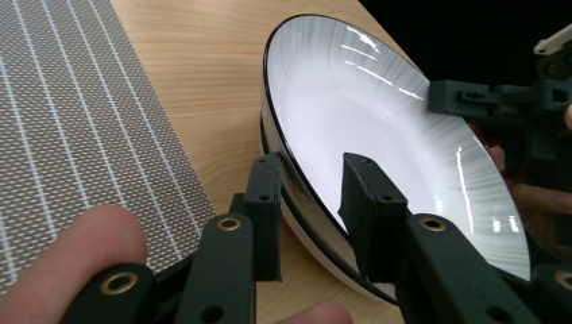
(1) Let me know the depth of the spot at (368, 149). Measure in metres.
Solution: Depth: 0.199 metres.
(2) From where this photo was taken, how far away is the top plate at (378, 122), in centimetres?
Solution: Depth: 21.7 centimetres.
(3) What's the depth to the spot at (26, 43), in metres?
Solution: 0.145 metres from the camera.
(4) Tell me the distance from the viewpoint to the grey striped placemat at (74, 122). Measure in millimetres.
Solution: 136 millimetres from the camera.
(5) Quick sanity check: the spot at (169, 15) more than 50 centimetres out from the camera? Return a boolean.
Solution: False
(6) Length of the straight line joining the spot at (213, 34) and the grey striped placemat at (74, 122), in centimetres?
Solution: 13.9 centimetres
